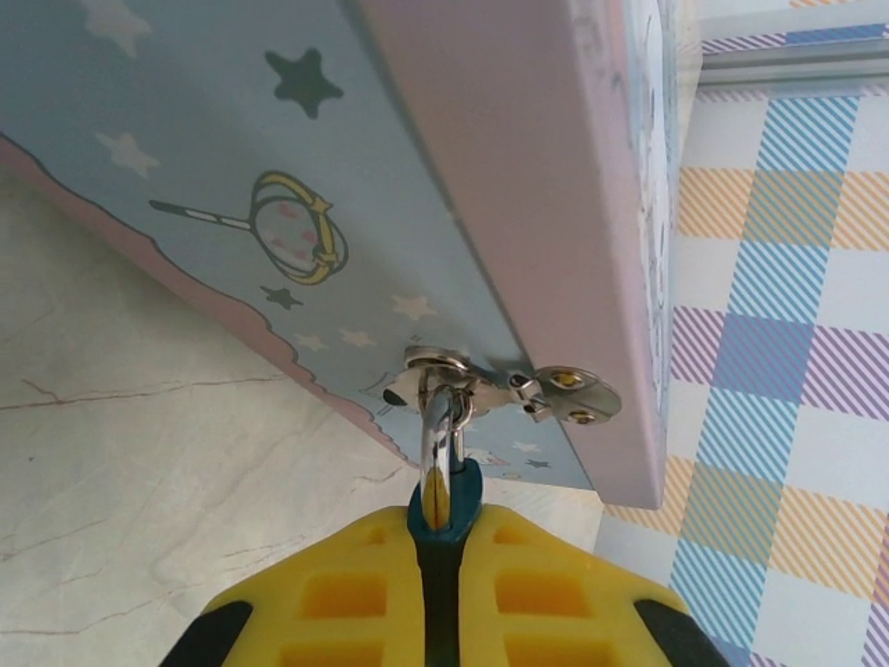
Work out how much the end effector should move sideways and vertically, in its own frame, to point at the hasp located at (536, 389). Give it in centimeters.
1.5 cm to the right, 2.6 cm up

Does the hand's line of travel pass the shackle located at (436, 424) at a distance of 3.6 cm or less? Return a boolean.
true

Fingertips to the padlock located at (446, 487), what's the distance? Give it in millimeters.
approx. 18 mm

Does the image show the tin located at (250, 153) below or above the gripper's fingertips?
above

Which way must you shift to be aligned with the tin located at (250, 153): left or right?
left

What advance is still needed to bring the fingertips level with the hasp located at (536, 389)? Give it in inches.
approx. 0.3 in

